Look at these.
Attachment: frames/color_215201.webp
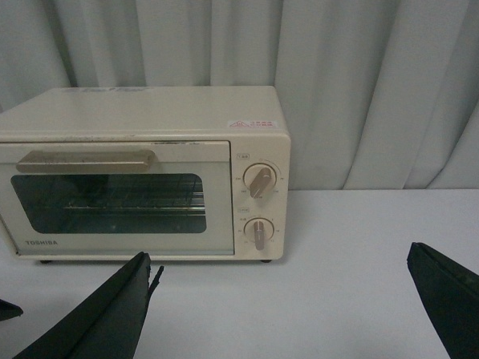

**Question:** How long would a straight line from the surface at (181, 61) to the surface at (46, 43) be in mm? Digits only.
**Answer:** 203

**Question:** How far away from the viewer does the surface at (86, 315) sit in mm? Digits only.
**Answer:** 71

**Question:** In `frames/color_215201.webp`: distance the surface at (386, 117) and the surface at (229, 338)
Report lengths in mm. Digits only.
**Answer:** 401

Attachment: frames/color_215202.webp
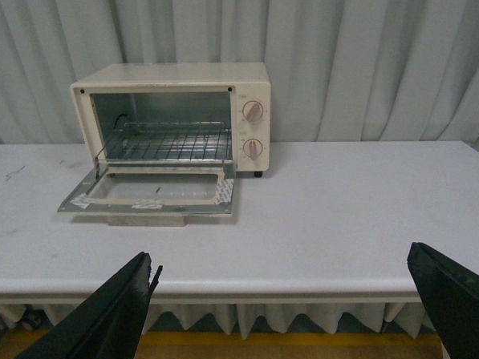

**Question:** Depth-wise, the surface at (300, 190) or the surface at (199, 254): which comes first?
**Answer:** surface at (199, 254)

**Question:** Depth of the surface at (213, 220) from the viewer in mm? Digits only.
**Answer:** 548

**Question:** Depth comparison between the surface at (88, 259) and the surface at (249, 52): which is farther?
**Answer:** surface at (249, 52)

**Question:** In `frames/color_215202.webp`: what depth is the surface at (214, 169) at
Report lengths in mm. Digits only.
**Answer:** 620

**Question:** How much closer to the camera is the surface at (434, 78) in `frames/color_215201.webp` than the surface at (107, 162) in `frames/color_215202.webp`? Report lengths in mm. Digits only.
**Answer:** 173

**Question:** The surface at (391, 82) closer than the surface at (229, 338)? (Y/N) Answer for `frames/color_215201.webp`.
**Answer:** N

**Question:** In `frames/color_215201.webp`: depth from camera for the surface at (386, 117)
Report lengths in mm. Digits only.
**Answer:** 507

